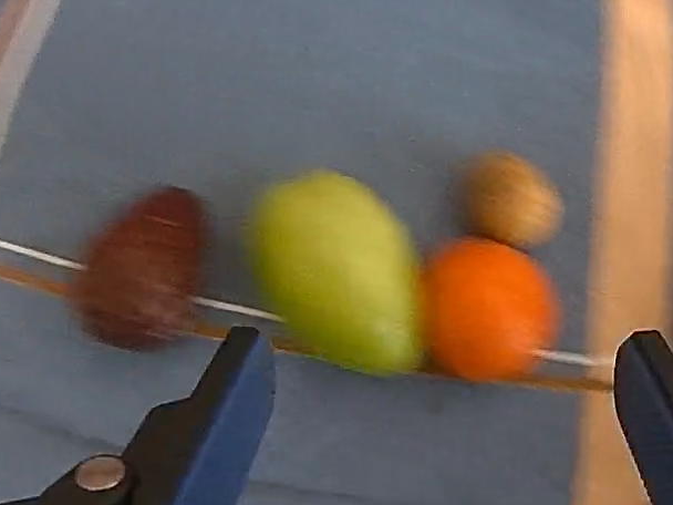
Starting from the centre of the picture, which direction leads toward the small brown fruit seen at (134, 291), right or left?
left

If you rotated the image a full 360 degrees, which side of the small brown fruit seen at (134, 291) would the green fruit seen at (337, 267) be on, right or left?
right

